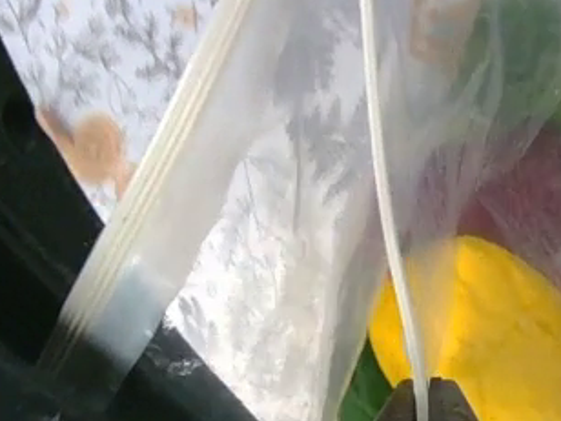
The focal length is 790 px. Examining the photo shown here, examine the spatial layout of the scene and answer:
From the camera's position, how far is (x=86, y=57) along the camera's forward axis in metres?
0.497

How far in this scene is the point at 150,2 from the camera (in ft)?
1.584

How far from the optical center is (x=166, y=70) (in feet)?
1.539

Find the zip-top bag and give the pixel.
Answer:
(274, 175)

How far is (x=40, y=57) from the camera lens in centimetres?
51.4

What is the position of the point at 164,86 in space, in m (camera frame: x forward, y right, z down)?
(0.468, -0.061, -0.068)

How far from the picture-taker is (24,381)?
107 mm

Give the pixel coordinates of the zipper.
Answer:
(155, 175)

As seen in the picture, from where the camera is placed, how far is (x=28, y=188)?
119 mm

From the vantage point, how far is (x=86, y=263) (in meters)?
0.123

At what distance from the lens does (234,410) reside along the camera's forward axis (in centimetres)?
13.5
